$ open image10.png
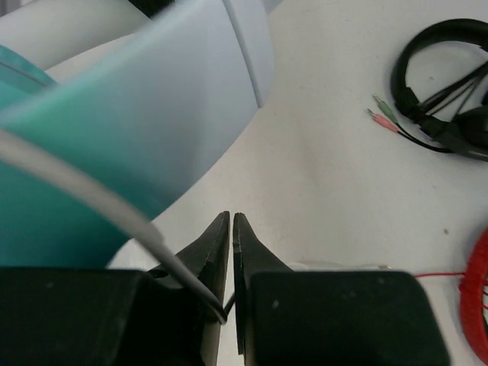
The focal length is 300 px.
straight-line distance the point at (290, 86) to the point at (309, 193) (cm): 14.5
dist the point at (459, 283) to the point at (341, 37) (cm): 34.2
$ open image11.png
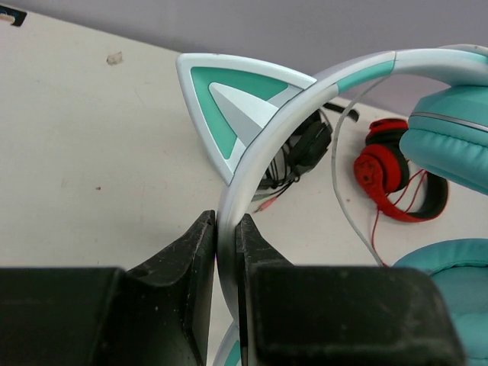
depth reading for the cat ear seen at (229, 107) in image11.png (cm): 11.5
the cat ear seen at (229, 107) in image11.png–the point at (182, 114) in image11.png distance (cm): 40.7
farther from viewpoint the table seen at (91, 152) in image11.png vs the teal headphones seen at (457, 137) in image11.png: table
